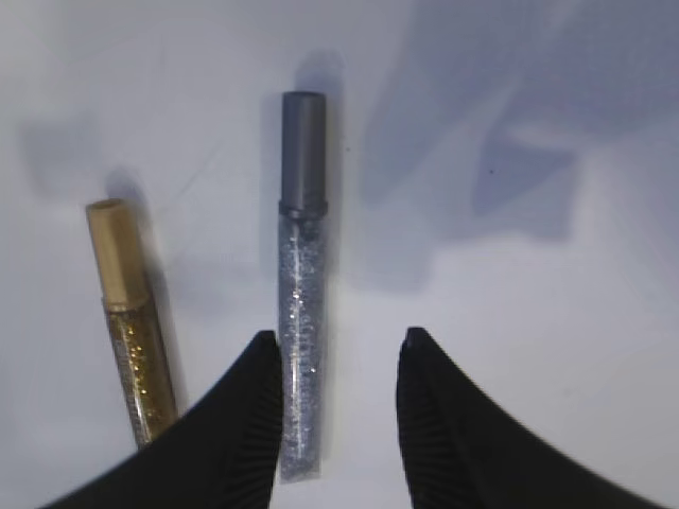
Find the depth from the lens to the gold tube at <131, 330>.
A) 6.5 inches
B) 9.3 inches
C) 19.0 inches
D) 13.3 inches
A

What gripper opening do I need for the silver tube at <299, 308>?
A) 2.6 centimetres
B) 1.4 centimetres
B

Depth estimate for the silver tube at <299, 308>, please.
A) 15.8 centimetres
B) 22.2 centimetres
A

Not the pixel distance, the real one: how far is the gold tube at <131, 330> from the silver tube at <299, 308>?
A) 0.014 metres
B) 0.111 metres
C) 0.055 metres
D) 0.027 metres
C

